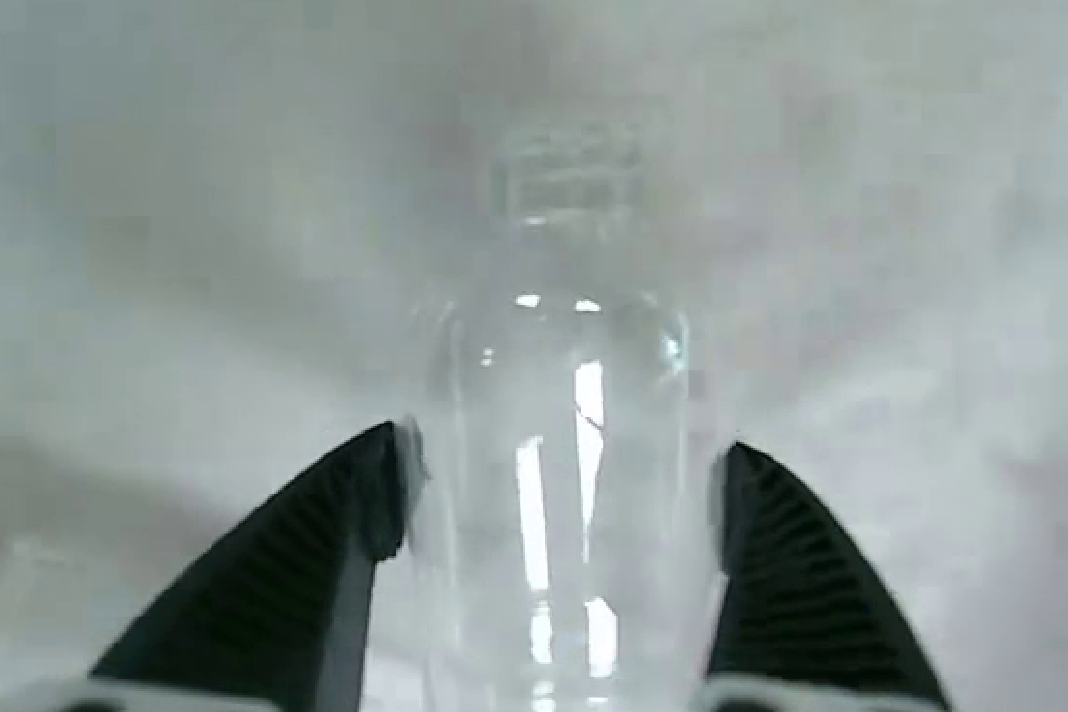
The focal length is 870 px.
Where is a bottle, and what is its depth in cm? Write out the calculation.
Pixel: (541, 419)
Edge pixels: (425, 446), (702, 446)
Apparent size = 702 - 425 = 277 px
True size ~ 4.3 cm
Distance = focal length * true size / apparent size = 870 * 4.3 / 277 = 13.5 cm
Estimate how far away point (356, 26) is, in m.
0.110
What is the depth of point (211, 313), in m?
0.127
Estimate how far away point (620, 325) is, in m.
0.126
